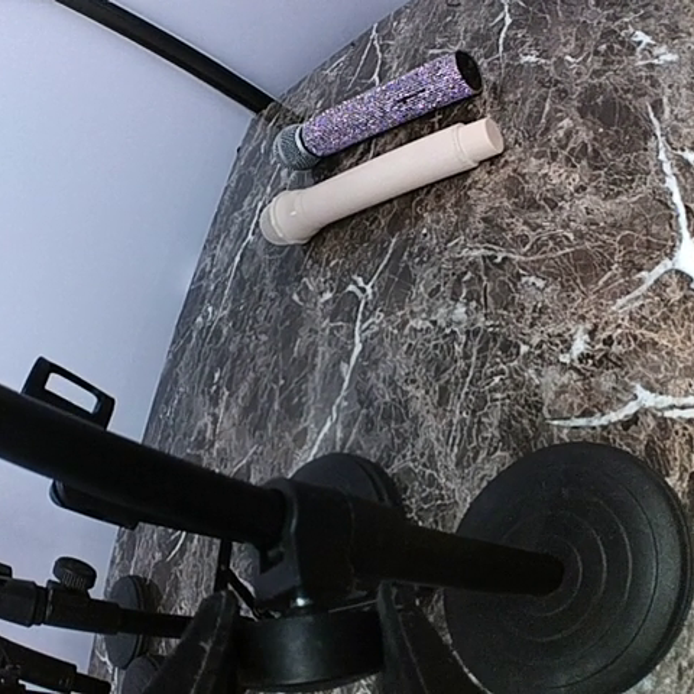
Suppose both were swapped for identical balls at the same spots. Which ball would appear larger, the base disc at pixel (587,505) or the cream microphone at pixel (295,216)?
the base disc
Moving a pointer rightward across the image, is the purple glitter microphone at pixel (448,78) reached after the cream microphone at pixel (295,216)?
yes
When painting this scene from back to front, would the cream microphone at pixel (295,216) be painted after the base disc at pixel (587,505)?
no
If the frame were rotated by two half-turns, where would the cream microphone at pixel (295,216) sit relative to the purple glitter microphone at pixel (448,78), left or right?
left
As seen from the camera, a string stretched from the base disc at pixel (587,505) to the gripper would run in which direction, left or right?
left
